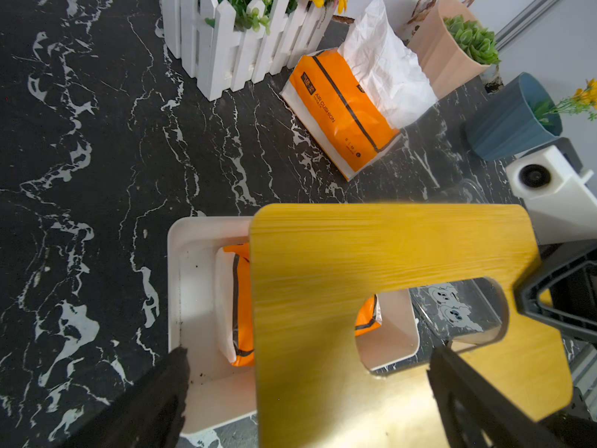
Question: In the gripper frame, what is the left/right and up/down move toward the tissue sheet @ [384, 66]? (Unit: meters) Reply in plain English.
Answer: Aligning the claw with the tissue sheet @ [384, 66] in gripper coordinates takes 0.088 m right and 0.106 m up.

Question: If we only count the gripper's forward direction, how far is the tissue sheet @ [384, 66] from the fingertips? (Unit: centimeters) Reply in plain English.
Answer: Projected onto the approach axis, the distance from the fingertips to the tissue sheet @ [384, 66] comes to 28.9 cm.

